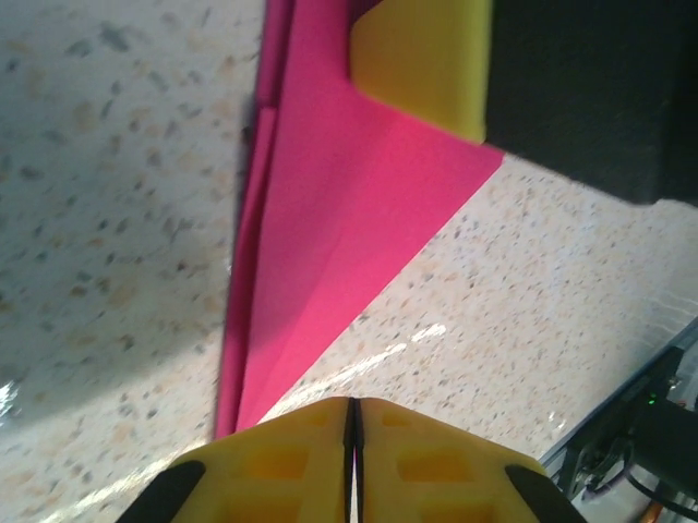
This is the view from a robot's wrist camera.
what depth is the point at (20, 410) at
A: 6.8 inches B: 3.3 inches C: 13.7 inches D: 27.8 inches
B
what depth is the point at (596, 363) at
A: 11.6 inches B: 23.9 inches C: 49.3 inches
A
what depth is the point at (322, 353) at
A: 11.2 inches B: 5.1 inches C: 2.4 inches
B
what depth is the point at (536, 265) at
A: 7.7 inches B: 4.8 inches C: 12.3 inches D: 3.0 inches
A
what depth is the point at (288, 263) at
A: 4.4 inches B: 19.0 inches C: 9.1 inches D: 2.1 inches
A
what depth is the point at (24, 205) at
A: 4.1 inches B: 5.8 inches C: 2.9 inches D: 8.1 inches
C
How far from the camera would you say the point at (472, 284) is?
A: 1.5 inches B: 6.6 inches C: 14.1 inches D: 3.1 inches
B
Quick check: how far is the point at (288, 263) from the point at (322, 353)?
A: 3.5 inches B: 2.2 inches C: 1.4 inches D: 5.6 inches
C
